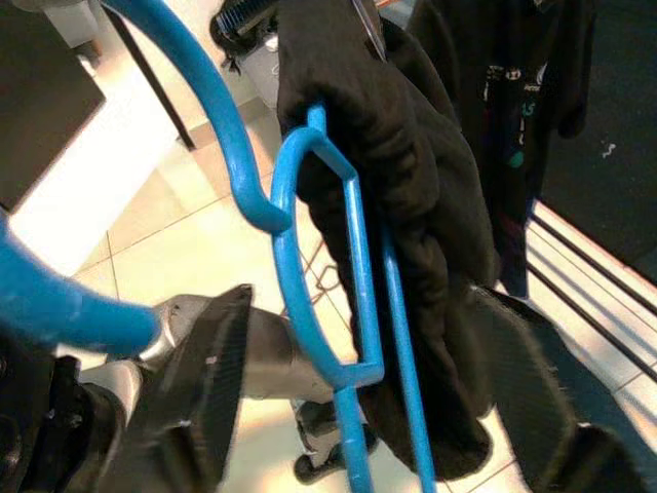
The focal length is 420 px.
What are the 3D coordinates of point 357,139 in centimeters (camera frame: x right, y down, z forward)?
(1.2, -4.1, 16.5)

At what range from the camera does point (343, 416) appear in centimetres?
15.1

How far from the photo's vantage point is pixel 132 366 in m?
0.293

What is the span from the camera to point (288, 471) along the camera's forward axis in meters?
0.839

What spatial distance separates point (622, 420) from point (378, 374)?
0.100 meters

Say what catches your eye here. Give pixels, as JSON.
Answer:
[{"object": "hanger", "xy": [363, 280]}]

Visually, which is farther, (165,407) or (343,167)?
(343,167)

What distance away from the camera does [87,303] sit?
0.074 metres

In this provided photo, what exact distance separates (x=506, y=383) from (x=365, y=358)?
3.13 inches

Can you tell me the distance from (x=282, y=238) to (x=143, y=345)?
0.051m

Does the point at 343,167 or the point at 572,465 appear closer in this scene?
the point at 572,465

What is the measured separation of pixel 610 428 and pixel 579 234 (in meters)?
1.067

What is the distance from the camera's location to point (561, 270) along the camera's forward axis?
3.051ft

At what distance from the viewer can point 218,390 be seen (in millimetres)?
78

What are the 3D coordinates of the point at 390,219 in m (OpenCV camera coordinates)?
(0.029, -0.011, 0.191)

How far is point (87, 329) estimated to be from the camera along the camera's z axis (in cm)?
7.3

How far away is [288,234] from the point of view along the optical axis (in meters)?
0.121

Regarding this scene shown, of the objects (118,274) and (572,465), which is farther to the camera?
(118,274)
